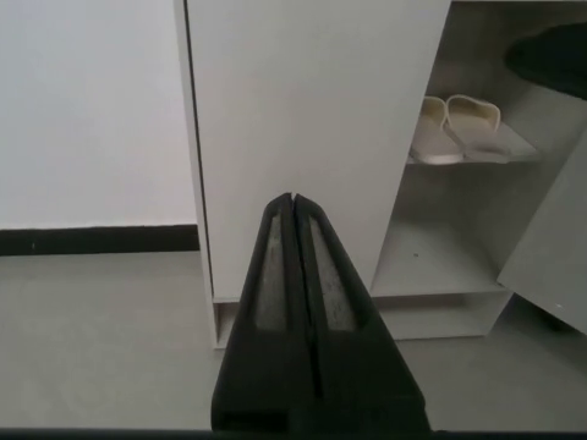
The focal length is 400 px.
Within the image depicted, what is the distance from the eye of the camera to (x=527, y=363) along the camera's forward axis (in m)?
0.752

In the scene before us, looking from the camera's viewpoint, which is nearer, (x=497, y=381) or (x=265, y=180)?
(x=265, y=180)

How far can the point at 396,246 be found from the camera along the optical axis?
73.8 centimetres

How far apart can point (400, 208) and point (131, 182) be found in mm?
528

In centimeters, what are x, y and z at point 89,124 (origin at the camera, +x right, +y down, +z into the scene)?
(-35.6, -16.8, 67.4)

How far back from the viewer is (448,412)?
67.0 cm

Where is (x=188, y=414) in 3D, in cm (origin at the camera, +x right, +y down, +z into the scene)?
(-16.6, 30.9, 61.6)

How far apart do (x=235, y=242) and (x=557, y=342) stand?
2.161 ft

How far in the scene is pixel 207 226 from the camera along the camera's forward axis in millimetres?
500

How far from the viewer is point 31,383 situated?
0.629 m

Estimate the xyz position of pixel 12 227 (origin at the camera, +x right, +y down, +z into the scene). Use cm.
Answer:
(-58.2, 1.6, 78.2)

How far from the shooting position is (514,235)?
66.3 centimetres

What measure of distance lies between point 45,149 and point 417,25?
64.4 centimetres

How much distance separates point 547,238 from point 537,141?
142 mm

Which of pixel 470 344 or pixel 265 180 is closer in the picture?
pixel 265 180

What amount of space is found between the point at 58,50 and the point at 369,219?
53.6cm

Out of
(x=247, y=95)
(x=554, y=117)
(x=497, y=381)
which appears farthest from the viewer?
(x=497, y=381)

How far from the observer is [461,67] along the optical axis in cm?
71.5

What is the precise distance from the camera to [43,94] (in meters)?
0.633

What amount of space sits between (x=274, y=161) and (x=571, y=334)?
0.710 meters

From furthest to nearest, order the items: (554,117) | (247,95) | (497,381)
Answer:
(497,381) → (554,117) → (247,95)

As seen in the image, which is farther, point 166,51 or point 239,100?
point 166,51

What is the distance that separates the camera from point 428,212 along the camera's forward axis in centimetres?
81.1
